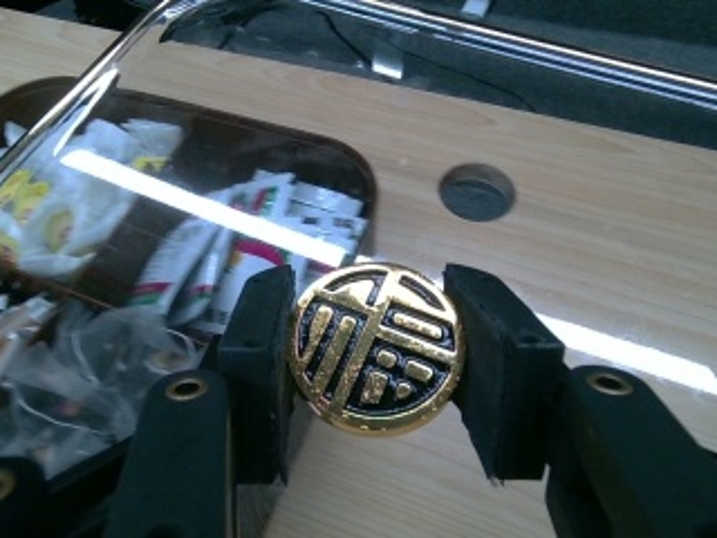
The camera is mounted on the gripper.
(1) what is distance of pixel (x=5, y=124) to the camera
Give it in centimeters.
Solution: 29.4
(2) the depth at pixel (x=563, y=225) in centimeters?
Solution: 31.1
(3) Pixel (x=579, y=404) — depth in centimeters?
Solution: 6.8
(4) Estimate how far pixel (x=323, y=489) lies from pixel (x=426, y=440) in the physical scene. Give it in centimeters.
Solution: 5.6
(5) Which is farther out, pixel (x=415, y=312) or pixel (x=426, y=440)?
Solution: pixel (x=426, y=440)
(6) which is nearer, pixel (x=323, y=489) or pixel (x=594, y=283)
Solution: pixel (x=323, y=489)
